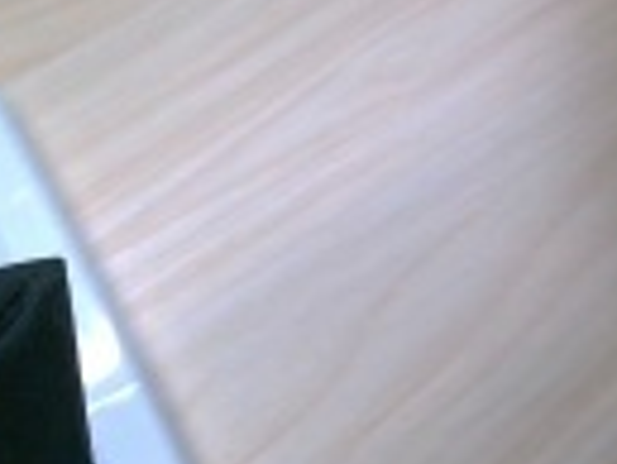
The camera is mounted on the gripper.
1. the depth at point column 566, row 298, in inches?
10.3 inches.
2. Camera-to-point column 188, row 141 range, in inches?
11.5 inches.
3. Tell me the distance from the viewpoint to point column 332, row 55. (Unit: inches)
11.8 inches.
4. Give the depth of point column 284, row 413 relative to the camera. (Unit: inches)
10.2 inches.
5. Where along the depth axis is point column 251, row 375, counting from the camera, in inches?
10.4 inches.
6. From point column 188, row 141, how far is point column 102, row 275, in inches?
1.7 inches.
7. Looking at this photo, what's the depth of point column 279, row 31, in inches?
12.0 inches.
8. What depth would a depth sensor at the camera report for point column 102, row 275, in inches?
11.0 inches.
